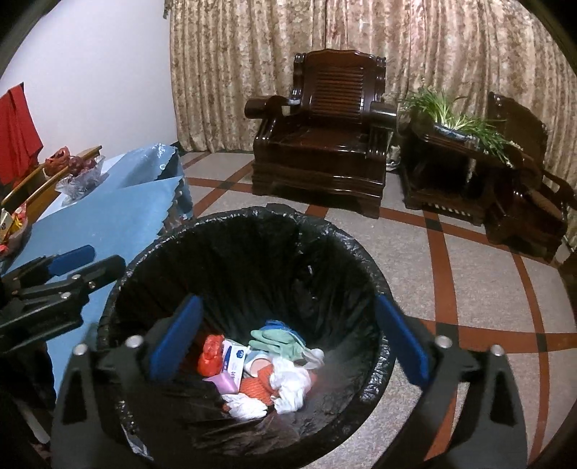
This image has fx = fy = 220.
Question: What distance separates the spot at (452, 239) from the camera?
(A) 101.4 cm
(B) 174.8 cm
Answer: (A)

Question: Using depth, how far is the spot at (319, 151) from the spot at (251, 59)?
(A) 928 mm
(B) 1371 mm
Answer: (B)

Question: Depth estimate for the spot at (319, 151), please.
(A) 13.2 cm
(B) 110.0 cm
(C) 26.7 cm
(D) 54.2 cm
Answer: (B)

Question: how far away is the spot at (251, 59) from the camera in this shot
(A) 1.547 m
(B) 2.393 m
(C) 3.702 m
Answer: (A)

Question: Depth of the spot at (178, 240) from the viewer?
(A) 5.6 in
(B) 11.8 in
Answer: (B)

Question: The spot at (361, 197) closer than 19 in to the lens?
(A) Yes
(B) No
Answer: (B)

